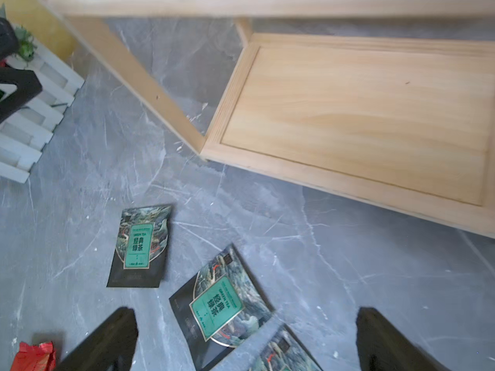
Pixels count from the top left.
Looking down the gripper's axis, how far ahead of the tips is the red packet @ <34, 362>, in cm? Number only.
11.4

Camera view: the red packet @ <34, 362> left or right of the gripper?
left

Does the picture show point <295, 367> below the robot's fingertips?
yes

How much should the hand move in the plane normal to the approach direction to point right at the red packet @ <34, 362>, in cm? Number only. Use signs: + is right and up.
(-23.9, -23.0)

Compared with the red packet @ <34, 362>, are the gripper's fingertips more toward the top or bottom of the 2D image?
top

